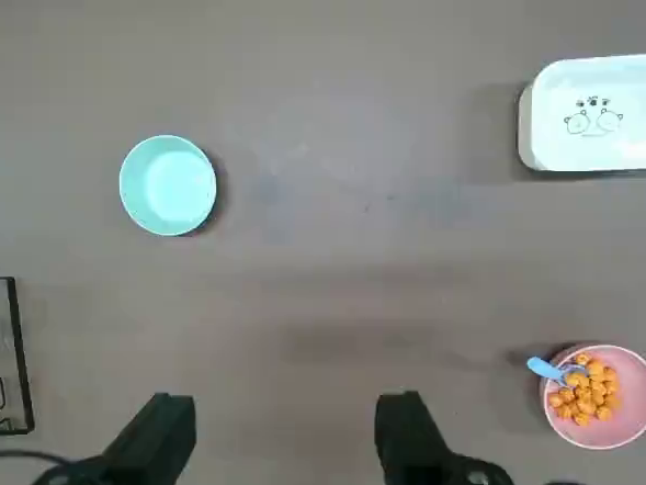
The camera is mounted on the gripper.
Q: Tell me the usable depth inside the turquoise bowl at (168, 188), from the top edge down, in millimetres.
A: about 38 millimeters
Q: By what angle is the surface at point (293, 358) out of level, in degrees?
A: about 0 deg
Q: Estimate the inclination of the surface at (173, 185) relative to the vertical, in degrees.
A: about 89 deg
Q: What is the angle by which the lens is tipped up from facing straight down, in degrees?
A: about 5 deg
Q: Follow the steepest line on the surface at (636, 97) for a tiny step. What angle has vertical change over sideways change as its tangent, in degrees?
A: about 2 deg
